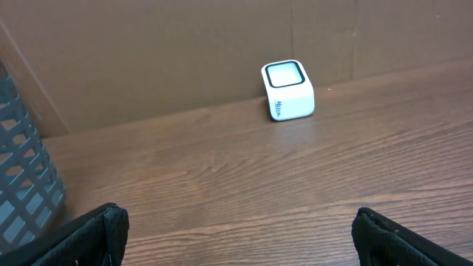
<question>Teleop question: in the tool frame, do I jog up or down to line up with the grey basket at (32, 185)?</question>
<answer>down</answer>
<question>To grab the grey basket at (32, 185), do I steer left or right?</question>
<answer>left</answer>
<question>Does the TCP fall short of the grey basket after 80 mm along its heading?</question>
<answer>yes</answer>
